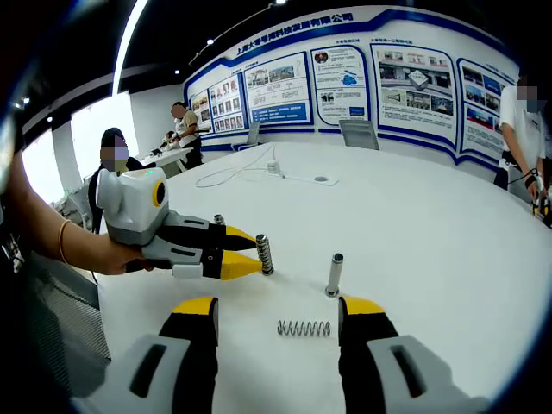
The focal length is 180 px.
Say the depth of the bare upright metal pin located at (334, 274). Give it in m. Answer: 0.170 meters
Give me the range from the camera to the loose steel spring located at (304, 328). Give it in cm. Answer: 15.7 centimeters
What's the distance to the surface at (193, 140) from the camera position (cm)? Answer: 229.6 centimeters
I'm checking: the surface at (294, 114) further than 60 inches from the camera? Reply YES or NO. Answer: YES
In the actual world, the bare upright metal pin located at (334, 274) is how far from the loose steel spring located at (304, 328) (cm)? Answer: 6.4 centimeters
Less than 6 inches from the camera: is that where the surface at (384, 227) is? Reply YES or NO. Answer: NO
